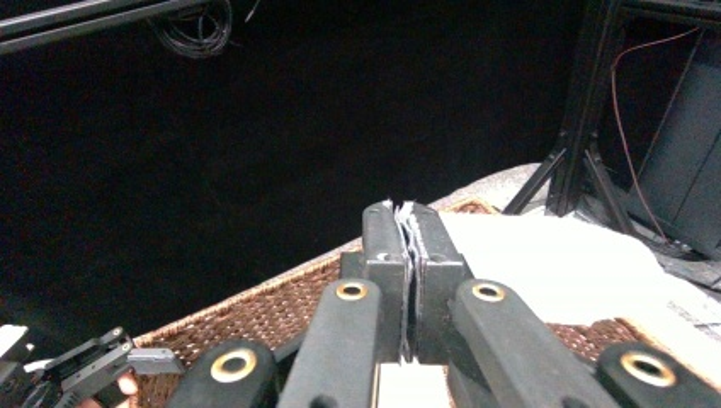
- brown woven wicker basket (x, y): (254, 315)
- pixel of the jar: no jar in this image
